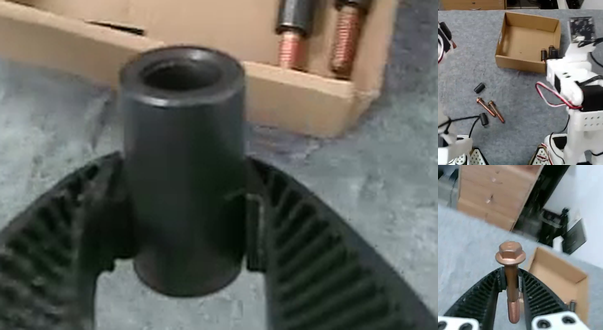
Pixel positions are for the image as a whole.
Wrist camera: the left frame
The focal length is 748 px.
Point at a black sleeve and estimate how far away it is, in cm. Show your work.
Position in the image: (185, 163)
Edge pixels: (180, 47), (189, 295)
Size in the image = √((189 - 180)² + (295 - 47)²) = 248 px
True size ≈ 4.4 cm
Distance from the camera = focal length · true size / size in the image = 748 · 4.4 / 248 = 13.3 cm
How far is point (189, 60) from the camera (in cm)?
13.2
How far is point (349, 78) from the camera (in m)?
0.34
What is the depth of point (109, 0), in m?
0.37
